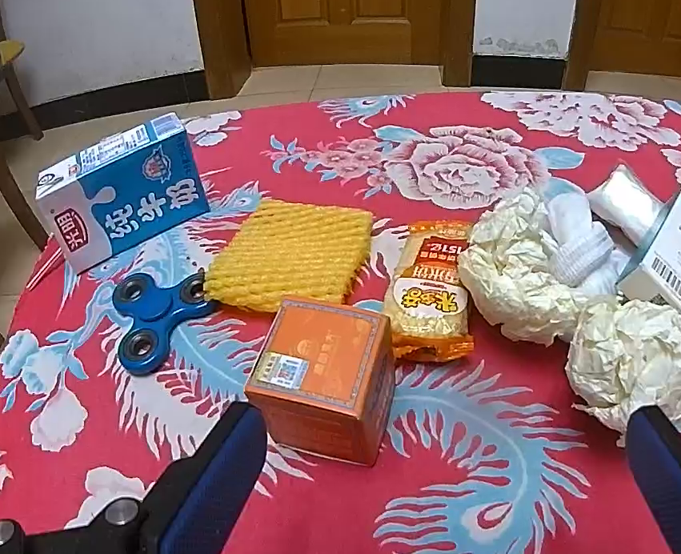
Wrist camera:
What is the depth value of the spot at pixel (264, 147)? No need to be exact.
About 38 cm.
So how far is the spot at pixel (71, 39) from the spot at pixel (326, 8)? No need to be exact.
Roughly 106 cm in a straight line.
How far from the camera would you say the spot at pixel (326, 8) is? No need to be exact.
About 173 cm from the camera.
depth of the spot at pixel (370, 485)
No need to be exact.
Roughly 19 cm.
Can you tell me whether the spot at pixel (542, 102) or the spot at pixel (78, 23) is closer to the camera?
Should be the spot at pixel (542, 102).
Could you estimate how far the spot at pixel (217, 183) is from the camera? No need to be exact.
36 cm from the camera.
